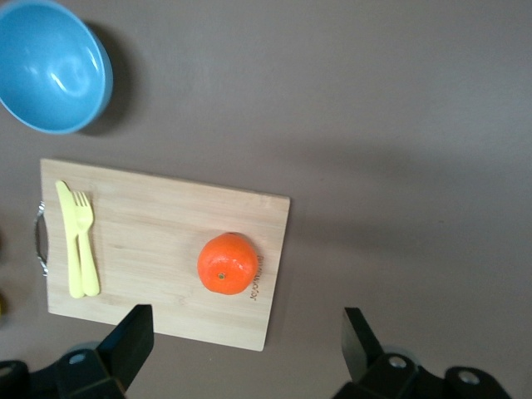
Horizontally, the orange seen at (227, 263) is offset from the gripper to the left.
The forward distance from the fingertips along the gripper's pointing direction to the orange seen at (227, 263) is 0.218 metres.
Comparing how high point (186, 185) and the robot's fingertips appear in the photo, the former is higher.
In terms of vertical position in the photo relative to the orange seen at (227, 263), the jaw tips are further down.
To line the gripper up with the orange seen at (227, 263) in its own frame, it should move 0.039 metres to the left and 0.029 metres down.
